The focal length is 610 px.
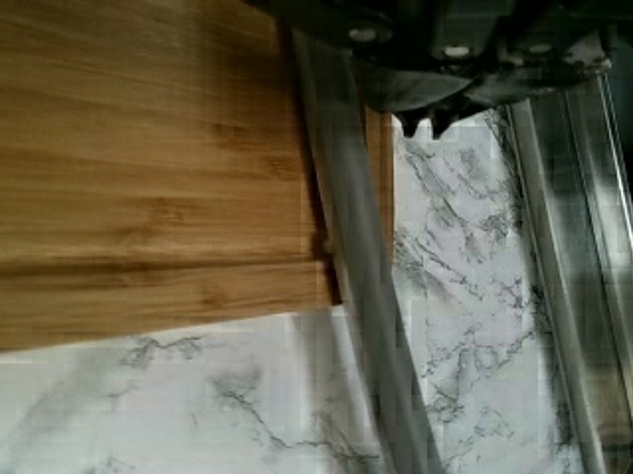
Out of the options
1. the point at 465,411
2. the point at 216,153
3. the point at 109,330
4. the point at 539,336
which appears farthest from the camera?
the point at 539,336

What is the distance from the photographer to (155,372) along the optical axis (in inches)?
6.47

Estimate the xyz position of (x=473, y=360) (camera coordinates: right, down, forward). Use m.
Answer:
(0.072, 0.056, 0.279)

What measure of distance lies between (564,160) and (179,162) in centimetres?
23.2

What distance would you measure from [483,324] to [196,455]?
0.17 meters

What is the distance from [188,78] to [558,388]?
0.27 m

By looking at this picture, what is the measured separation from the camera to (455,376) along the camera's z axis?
26.7cm

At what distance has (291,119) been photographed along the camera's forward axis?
190mm

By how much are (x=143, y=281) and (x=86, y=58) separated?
0.05 meters

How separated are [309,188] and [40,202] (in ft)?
0.27

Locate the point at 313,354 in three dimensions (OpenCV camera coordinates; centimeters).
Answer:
(-0.1, 4.0, 20.7)

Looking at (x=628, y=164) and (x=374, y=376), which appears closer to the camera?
(x=374, y=376)

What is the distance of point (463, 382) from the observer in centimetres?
27.1

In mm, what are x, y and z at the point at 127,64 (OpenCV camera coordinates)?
(-47, -43, 152)

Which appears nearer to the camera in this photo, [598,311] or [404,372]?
[404,372]

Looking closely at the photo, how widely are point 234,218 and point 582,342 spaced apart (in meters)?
0.22

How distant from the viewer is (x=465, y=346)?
0.908ft

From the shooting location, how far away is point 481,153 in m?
0.32

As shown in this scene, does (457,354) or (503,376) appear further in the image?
(503,376)

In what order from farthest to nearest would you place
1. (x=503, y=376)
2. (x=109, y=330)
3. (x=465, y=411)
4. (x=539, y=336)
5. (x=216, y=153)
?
(x=539, y=336), (x=503, y=376), (x=465, y=411), (x=216, y=153), (x=109, y=330)

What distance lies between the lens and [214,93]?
0.17 meters

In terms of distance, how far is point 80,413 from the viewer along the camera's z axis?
0.487 feet

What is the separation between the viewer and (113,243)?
14.2cm
